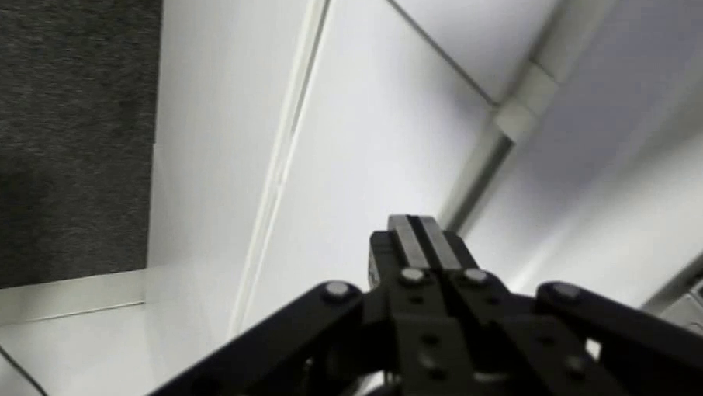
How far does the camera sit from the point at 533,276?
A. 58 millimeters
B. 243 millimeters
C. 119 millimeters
B. 243 millimeters
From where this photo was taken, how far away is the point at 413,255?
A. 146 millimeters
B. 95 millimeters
A. 146 millimeters
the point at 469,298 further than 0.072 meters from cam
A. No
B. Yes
B. Yes
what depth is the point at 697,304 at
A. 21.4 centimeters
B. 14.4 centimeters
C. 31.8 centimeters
C. 31.8 centimeters
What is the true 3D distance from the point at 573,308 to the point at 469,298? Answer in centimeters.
2.1 centimeters
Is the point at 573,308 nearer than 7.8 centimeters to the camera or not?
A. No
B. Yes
A. No
